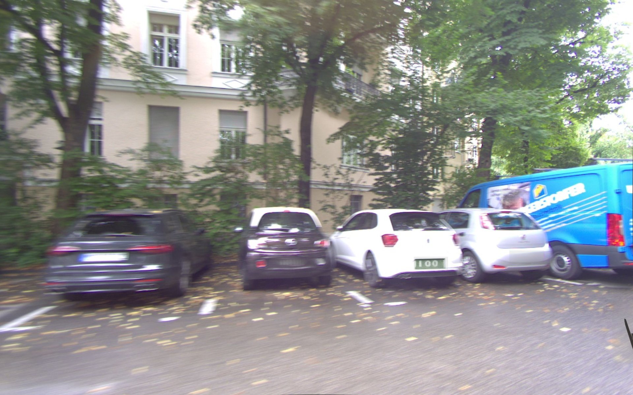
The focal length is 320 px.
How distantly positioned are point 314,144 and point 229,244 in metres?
7.07

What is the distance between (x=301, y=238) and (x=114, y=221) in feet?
9.34

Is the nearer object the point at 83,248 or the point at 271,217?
the point at 83,248

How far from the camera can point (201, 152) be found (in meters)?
15.0

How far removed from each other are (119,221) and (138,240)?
36cm

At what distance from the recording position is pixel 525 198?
25.5 feet

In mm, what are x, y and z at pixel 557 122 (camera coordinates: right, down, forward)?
(20636, -6455, 28085)

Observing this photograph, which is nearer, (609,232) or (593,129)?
(609,232)

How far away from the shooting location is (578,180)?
21.5ft

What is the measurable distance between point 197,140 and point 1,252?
8319 millimetres

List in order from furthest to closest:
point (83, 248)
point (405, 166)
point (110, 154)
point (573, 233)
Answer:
point (110, 154) → point (405, 166) → point (573, 233) → point (83, 248)

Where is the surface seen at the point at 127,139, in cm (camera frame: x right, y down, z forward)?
(-844, -258, 1429)

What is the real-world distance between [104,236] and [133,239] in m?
0.35

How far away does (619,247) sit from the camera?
5.89m

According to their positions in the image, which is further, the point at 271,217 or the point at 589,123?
the point at 589,123

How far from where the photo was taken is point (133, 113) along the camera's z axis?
14.3 m

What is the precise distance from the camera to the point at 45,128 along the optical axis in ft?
44.5

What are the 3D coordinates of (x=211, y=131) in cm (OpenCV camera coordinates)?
(-499, -307, 1511)

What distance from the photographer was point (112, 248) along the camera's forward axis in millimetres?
4473

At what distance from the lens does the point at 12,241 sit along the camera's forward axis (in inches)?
321

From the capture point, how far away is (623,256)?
19.4 feet

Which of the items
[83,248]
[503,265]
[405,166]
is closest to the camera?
[83,248]

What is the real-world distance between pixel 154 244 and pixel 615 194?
799cm
